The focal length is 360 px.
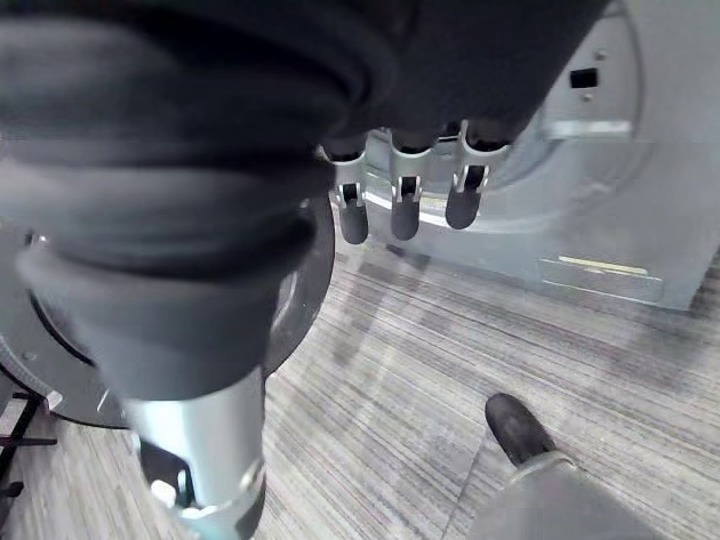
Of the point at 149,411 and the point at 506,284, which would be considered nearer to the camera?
the point at 149,411

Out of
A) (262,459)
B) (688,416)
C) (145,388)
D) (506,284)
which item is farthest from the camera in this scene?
(506,284)

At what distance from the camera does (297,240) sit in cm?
6.9

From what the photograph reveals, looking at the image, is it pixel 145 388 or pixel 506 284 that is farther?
pixel 506 284

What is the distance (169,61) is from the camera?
43 mm

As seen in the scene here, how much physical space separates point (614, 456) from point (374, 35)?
592 millimetres

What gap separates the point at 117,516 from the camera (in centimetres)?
93.9

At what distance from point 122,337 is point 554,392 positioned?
59.3 centimetres

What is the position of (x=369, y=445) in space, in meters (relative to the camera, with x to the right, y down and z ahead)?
(0.017, 0.317, 0.636)

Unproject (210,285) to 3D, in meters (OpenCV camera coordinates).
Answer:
(-0.025, 0.003, 0.059)

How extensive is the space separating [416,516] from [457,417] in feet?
0.552

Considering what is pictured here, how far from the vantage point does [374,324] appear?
0.727 m

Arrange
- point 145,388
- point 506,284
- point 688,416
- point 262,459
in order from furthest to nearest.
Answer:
1. point 506,284
2. point 688,416
3. point 262,459
4. point 145,388

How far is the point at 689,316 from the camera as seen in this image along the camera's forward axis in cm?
48.9

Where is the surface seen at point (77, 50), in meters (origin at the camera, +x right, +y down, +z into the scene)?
(-0.032, -0.025, 0.041)

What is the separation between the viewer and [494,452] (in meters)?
0.536

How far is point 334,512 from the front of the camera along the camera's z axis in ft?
2.062

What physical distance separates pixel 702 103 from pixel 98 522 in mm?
1461

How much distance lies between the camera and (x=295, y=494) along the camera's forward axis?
67.8cm

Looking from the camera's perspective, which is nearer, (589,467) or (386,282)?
(589,467)

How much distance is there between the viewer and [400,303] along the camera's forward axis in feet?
2.348

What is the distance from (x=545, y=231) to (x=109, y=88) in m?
0.493

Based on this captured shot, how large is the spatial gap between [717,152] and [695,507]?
413mm
